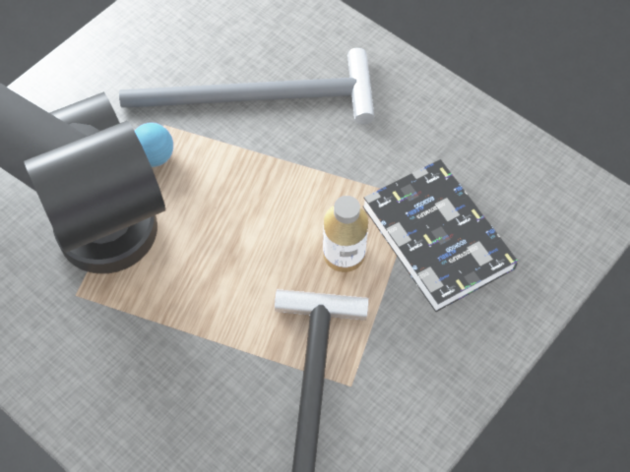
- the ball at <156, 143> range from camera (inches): 46.7
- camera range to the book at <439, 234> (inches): 45.5
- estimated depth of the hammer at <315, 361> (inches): 42.3
